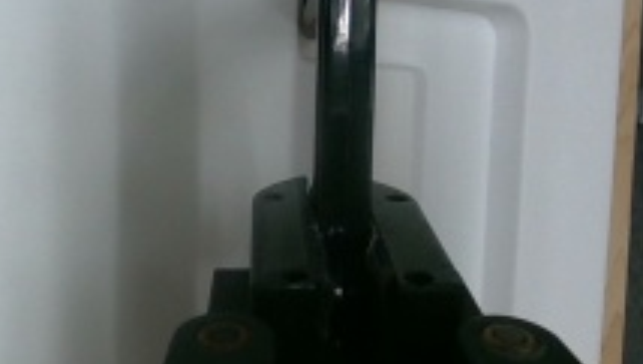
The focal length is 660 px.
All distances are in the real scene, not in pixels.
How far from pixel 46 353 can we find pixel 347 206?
4.17 inches

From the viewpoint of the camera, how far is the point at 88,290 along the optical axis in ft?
0.526

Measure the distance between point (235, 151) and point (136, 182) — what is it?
28mm

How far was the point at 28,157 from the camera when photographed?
15.1 centimetres

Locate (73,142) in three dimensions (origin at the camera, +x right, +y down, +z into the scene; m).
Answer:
(-0.061, -0.010, 0.157)

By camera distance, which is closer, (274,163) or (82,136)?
(82,136)

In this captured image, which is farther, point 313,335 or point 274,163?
point 274,163

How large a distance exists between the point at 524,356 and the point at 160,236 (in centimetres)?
11.6

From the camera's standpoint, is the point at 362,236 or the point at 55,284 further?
the point at 55,284

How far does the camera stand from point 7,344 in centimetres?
15.3

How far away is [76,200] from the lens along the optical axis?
15.8cm

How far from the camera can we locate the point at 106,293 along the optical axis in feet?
0.533

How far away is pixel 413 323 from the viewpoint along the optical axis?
7.8 centimetres

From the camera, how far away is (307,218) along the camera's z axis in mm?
96

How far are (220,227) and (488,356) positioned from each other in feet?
0.369

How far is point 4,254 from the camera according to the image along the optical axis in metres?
0.150

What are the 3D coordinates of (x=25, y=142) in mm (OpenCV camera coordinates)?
(-71, -9, 150)

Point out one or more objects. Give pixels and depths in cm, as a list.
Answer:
- black carrying handle (344, 28): 8.7 cm
- white lid (1, 148): 14.7 cm
